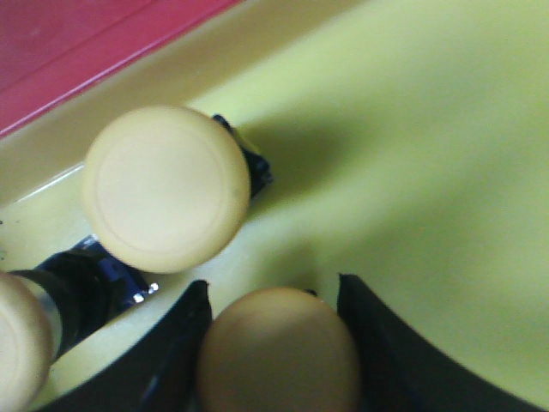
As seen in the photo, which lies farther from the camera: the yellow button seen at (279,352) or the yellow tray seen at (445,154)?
the yellow tray
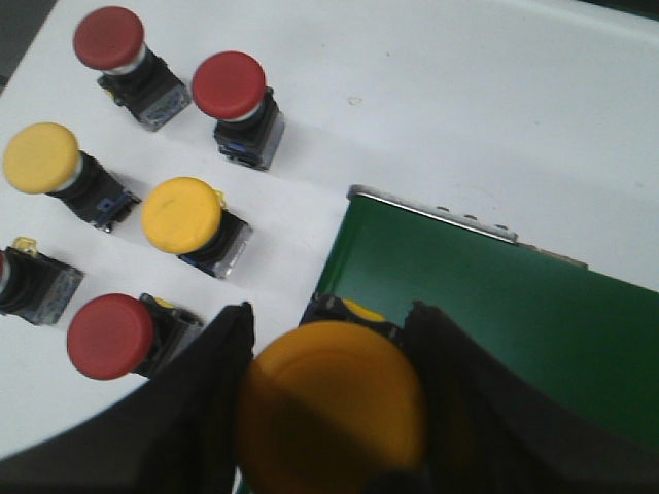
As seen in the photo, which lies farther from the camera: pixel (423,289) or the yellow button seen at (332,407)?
pixel (423,289)
